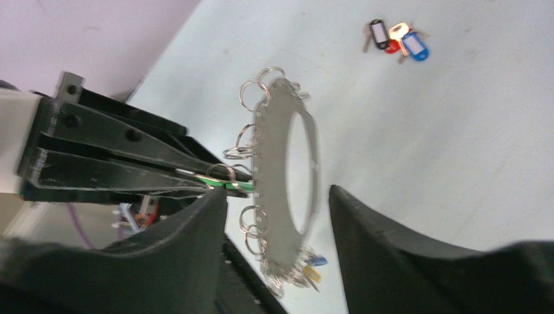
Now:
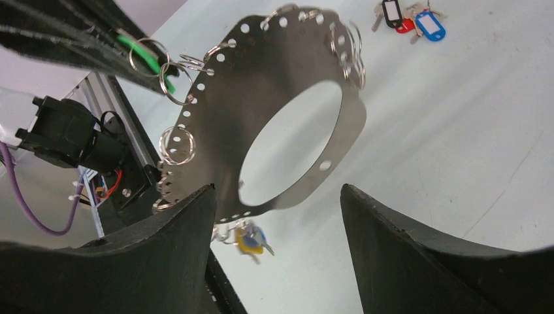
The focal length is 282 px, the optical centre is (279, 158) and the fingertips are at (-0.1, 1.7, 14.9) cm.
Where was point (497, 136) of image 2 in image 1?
[477, 149]
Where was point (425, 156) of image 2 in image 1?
[419, 169]
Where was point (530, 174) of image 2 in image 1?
[504, 181]
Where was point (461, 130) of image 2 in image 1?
[448, 145]
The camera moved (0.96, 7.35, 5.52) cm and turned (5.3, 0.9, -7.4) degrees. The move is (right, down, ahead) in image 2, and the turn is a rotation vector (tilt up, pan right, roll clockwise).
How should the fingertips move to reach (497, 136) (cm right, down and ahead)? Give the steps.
Same point in image 1: (477, 149)
Lens distortion: small
Without the rotation = (477, 149) rotated by (-5.3, -0.9, 7.4) degrees = (469, 200)
Shift in y = 200 − 136 = 64 px
Pixels from centre = 200 − 158 = 42 px
Depth = (focal length × move down − pixels from centre × move ahead) ÷ shift = (282 × 7.35 − 42 × 5.52) ÷ 64 = (2072.7 − 231.84) ÷ 64 = 1840.86 ÷ 64 = 28.8 cm
Right of the camera ≈ 22.6 cm
Down from the camera ≈ -2.2 cm
From the fingertips = (right, down, depth) − fingertips = (22.6, -2.2, 28.8) − (-0.1, 1.7, 14.9) = (22.7, -3.9, 13.9) cm
Would the fingertips close on that exact spot? no
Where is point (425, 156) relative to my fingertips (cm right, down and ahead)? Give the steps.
Same point in image 1: (419, 169)
Lens distortion: small
Without the rotation = (419, 169) rotated by (-5.3, -0.9, 7.4) degrees = (411, 213)
Shift in y = 213 − 156 = 57 px
Pixels from centre = 213 − 158 = 55 px
Depth = (focal length × move down − pixels from centre × move ahead) ÷ shift = (282 × 7.35 − 55 × 5.52) ÷ 57 = (2072.7 − 303.6) ÷ 57 = 1769.1 ÷ 57 = 31.0 cm
Right of the camera ≈ 16.2 cm
Down from the camera ≈ -0.2 cm
From the fingertips = (right, down, depth) − fingertips = (16.2, -0.2, 31.0) − (-0.1, 1.7, 14.9) = (16.3, -1.9, 16.1) cm
Would the fingertips close on that exact spot? no
